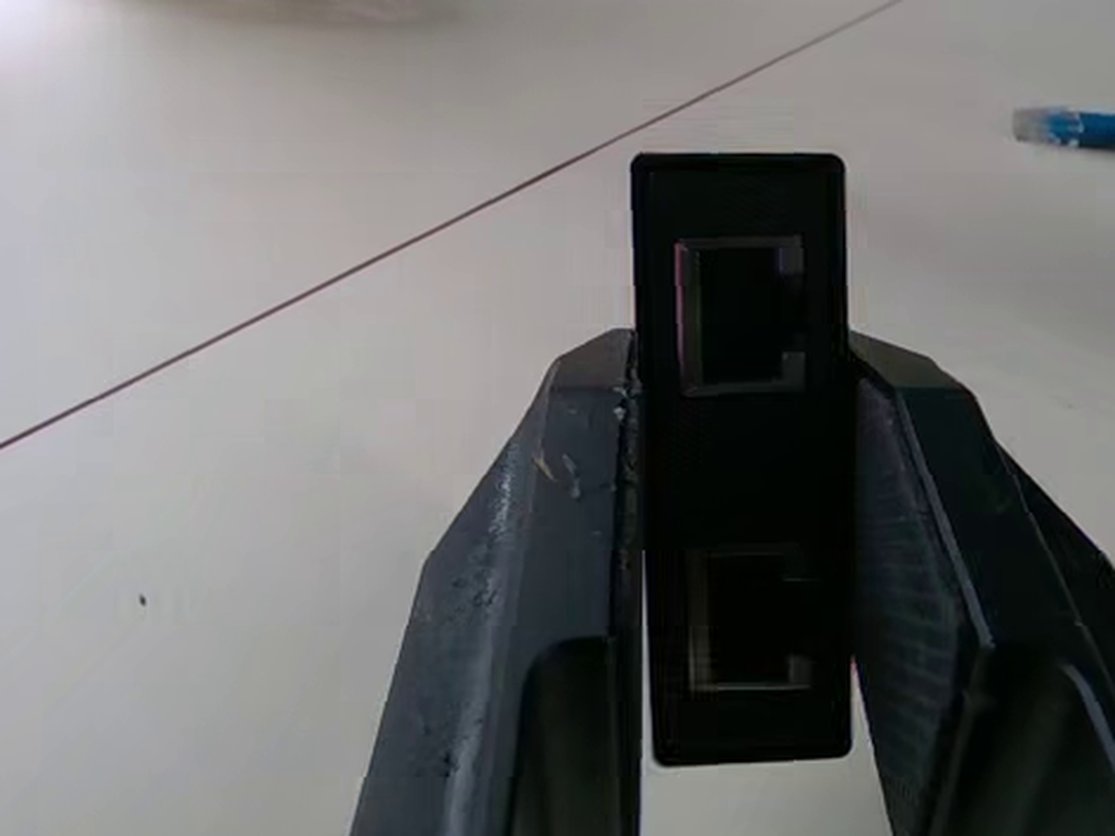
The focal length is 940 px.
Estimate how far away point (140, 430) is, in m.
0.18
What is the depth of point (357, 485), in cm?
17.8
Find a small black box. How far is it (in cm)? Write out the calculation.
Position in the image: (740, 478)
Edge pixels: (738, 153), (761, 762)
Apparent span = √((761 - 738)² + (762 - 153)²) = 609 px
Actual span ≈ 5.5 cm
Distance = focal length × actual span / apparent span = 940 × 5.5 / 609 = 8.5 cm
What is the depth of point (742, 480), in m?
0.08
